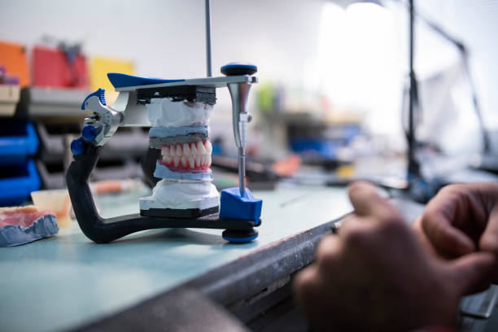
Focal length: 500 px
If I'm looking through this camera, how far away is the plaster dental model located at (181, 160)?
0.473 m
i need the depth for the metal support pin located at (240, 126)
0.450 m
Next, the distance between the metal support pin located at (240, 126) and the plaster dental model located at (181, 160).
0.068 m
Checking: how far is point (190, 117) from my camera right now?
0.469 m
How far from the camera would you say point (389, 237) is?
0.335 m
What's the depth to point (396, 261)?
0.333 m
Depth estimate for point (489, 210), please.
0.403 m
